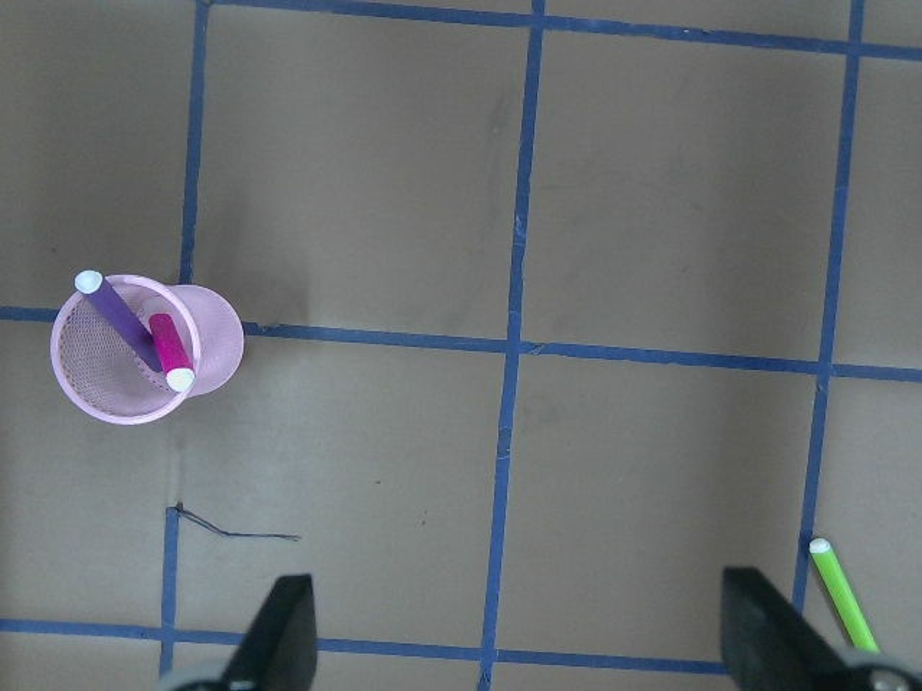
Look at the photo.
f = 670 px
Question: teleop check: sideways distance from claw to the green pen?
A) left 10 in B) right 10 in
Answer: B) right 10 in

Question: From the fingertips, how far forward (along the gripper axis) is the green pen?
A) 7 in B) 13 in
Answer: B) 13 in

